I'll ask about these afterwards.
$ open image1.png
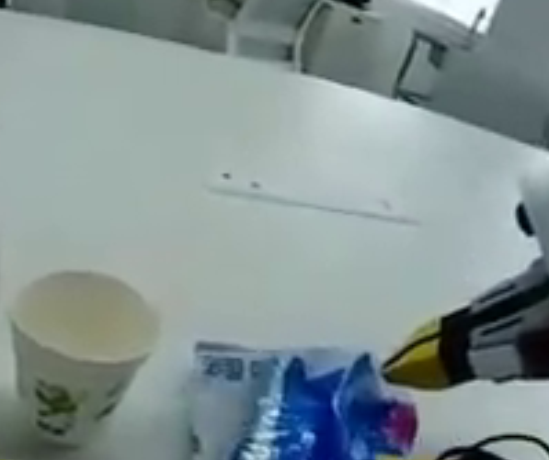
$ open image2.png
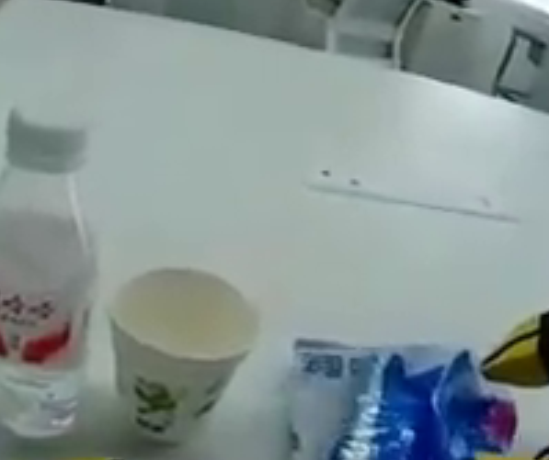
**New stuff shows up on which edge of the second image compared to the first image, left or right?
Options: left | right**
left

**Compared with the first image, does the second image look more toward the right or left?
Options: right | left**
left

